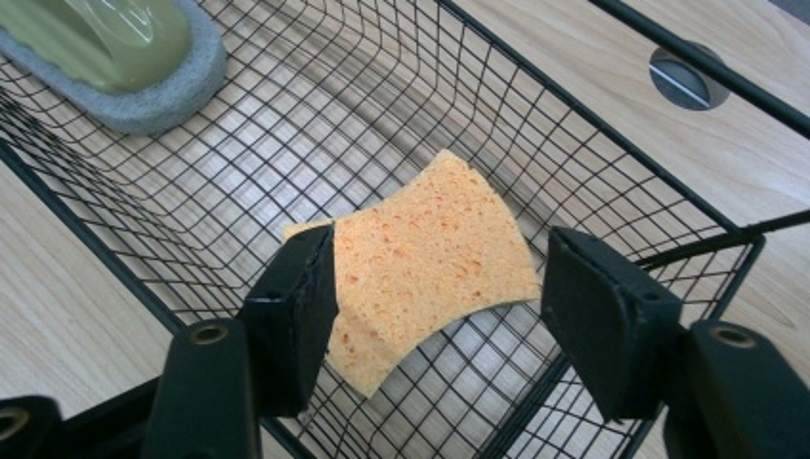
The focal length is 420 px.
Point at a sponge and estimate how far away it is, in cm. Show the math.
Location: (434, 262)
Edges: (373, 208), (442, 326)
Apparent size = sqrt((442 - 373)^2 + (326 - 208)^2) = 137 px
Real size: about 5.8 cm
Distance = focal length * real size / apparent size = 420 * 5.8 / 137 = 17.8 cm
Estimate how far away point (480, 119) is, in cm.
22.9
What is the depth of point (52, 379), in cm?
18.2
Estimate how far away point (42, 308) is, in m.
0.190
